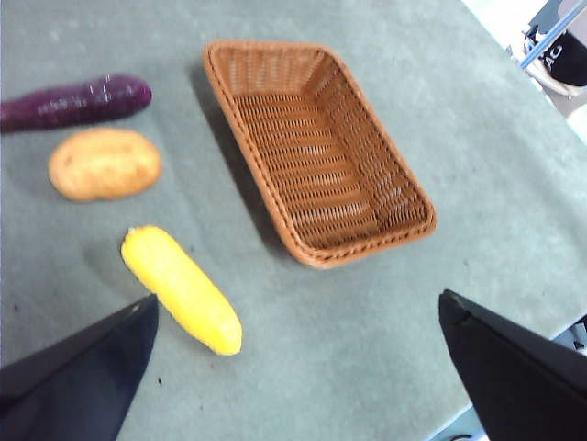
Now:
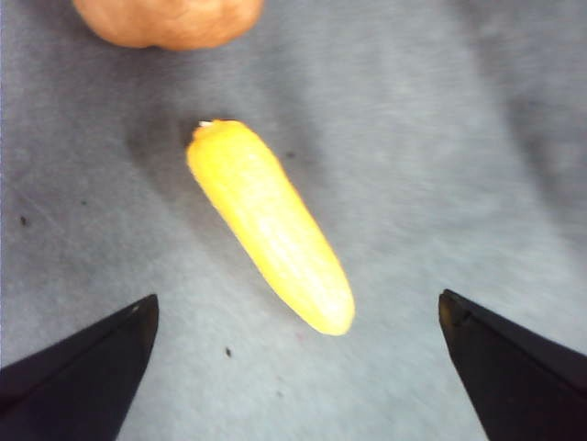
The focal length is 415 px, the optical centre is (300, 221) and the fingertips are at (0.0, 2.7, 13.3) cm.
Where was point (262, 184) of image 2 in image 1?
[170, 255]
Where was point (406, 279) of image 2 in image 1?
[284, 318]
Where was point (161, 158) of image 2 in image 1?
[105, 261]
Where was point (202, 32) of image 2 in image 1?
[126, 184]
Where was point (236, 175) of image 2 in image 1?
[152, 252]
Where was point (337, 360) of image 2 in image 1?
[242, 378]
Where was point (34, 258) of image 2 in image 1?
[23, 331]
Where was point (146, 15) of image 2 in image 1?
[93, 178]
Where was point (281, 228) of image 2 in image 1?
[184, 280]
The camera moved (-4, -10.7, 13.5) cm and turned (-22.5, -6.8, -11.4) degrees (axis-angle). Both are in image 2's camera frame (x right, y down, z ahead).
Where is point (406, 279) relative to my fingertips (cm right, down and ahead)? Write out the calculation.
Match in image 1: (284, 318)
Lens distortion: small
With the camera's turn undone = (284, 318) rotated by (22.5, 6.8, 11.4) degrees = (331, 154)
Parallax in y = 154 − 279 = -125 px
Pixels from centre = 154 − 221 = -67 px
Depth = (focal length × move down − pixels from centre × move ahead) / parallax = (415 × (-10.7) − (-67) × 13.5) / (-125) = (-4440.5 − (-904.5)) / (-125) = -3536 / (-125) = 28.3 cm
Right of the camera = (x − centre x) × depth / focal length = (406 − 300) × 28.3 / 415 = 7.2 cm
Down from the camera = (y − centre y) × depth / focal length = (279 − 221) × 28.3 / 415 = 4.0 cm
Offset = (right, down, depth) − fingertips = (7.2, 4.0, 28.3) − (0.0, 2.7, 13.3) = (7.2, 1.3, 15.0) cm
Would the fingertips close on that exact spot? no
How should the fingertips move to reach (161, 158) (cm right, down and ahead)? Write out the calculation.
Match in image 1: (105, 261)
Lens distortion: small
With the camera's turn undone = (105, 261) rotated by (22.5, 6.8, 11.4) degrees = (166, 61)
Parallax in y = 61 − 158 = -97 px
Pixels from centre = 61 − 221 = -160 px
Depth = (focal length × move down − pixels from centre × move ahead) / parallax = (415 × (-10.7) − (-160) × 13.5) / (-97) = (-4440.5 − (-2160)) / (-97) = -2280.5 / (-97) = 23.5 cm
Right of the camera = (x − centre x) × depth / focal length = (161 − 300) × 23.5 / 415 = -7.9 cm
Down from the camera = (y − centre y) × depth / focal length = (158 − 221) × 23.5 / 415 = -3.6 cm
Offset = (right, down, depth) − fingertips = (-7.9, -3.6, 23.5) − (0.0, 2.7, 13.3) = (-7.9, -6.3, 10.2) cm
Would the fingertips close on that exact spot? no
